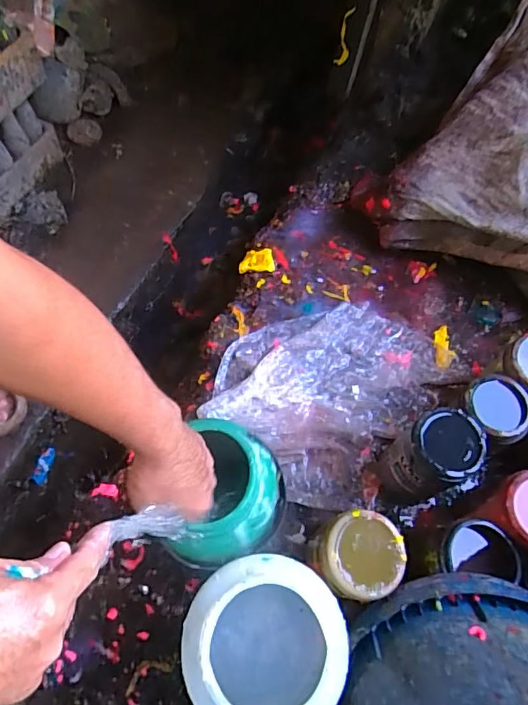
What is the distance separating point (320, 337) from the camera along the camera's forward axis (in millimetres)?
842

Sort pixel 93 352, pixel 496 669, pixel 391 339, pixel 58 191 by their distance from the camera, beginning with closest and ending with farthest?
pixel 93 352 < pixel 496 669 < pixel 391 339 < pixel 58 191

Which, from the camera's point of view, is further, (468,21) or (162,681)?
(468,21)

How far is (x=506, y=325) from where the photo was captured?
889mm

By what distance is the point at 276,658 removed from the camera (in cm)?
64.9

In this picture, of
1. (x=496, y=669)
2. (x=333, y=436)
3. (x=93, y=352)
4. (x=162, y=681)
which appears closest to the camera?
(x=93, y=352)

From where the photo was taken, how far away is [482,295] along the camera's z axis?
903 mm

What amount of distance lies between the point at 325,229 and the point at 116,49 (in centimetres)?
101.2

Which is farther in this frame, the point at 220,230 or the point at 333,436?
the point at 220,230

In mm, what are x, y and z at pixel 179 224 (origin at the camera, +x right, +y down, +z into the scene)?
(-223, -337, 1267)

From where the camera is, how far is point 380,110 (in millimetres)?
1042

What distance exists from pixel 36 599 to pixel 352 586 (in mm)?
357

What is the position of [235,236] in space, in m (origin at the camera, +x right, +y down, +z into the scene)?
(-0.083, -0.336, 1.391)

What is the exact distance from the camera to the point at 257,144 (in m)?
1.505

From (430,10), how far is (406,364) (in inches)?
29.66

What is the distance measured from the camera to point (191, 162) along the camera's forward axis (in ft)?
4.466

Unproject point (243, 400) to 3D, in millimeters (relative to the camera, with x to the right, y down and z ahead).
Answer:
(-34, 77, 808)

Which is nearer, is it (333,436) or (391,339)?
(333,436)

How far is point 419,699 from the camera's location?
44.5 cm

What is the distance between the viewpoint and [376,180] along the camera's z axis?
0.982m

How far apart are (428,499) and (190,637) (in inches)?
16.58

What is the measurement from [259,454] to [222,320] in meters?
0.354

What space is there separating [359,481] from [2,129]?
112.6 cm
